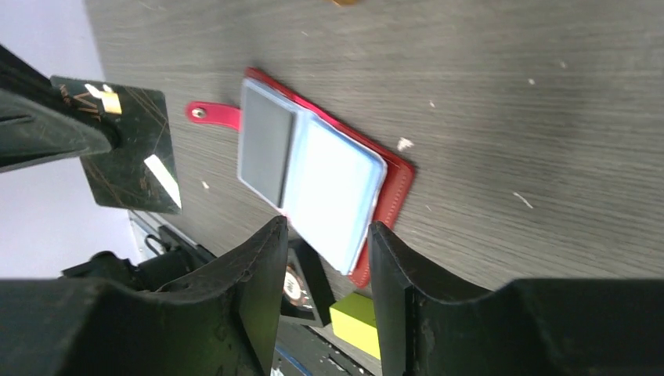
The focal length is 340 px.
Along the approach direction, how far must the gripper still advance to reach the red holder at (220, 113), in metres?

0.157 m

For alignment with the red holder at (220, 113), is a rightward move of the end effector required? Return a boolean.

False

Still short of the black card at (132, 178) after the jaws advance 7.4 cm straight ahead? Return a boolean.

False

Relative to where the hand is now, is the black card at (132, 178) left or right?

Left

